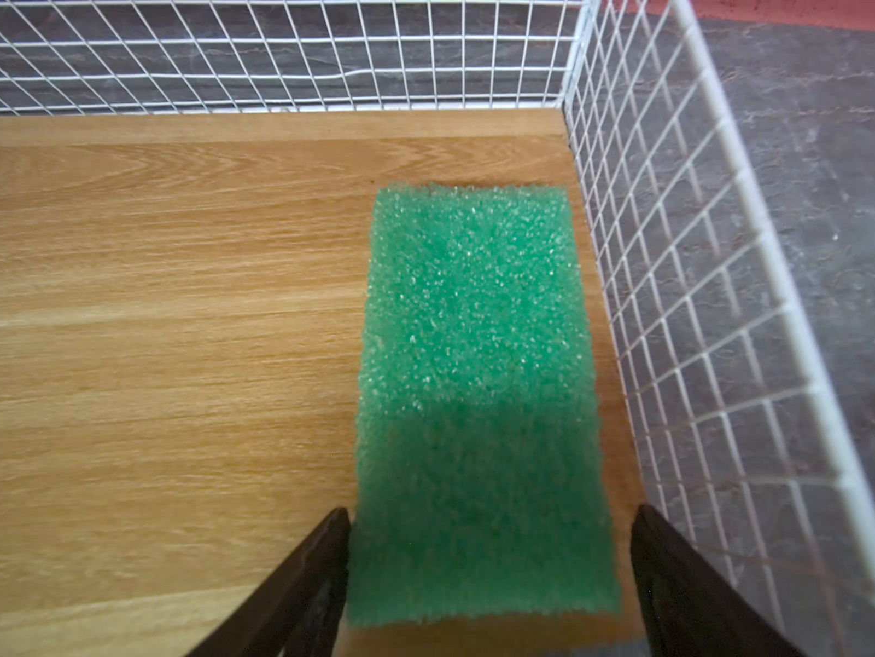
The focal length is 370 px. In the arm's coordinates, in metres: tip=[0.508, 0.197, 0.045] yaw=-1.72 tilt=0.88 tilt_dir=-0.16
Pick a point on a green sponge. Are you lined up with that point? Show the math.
Green sponge: pixel (480, 535)
Going straight down, the gripper lands at: (483, 530)
Gap right in the picture ≈ -0.001 m
Gap up in the picture ≈ -0.001 m
Picture right, in the arm's axes = (cos(yaw), sin(yaw)) = (cos(-1.72), sin(-1.72)) = (-0.149, -0.989)
Picture up, in the arm's axes = (-sin(yaw), cos(yaw)) = (0.989, -0.149)
Move = gap right · picture right + gap up · picture up = -0.001 · (-0.149, -0.989) + (-0.001) · (0.989, -0.149) = (-0.001, 0.001) m
Target = tip + move = (0.508, 0.197) + (-0.001, 0.001) = (0.507, 0.198) m
Distance to move = √((-0.001)² + 0.001²) = 0.001 m
Lined up (within 0.02 m)? 0.001 < 0.02, so yes
